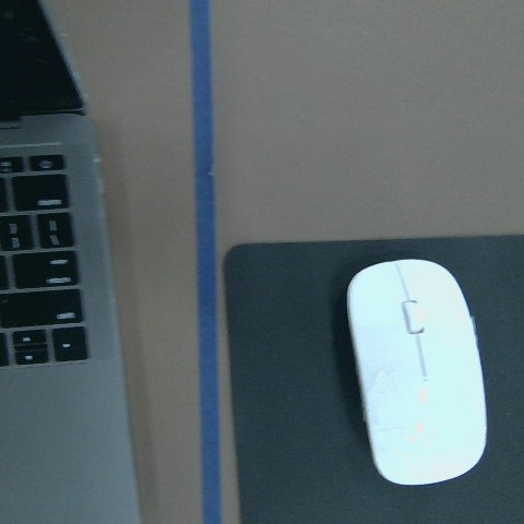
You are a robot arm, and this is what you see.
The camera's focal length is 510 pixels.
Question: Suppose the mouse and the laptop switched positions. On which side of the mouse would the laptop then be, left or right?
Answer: right

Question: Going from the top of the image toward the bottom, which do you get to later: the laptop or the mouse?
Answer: the laptop

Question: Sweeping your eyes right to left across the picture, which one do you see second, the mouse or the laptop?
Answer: the laptop

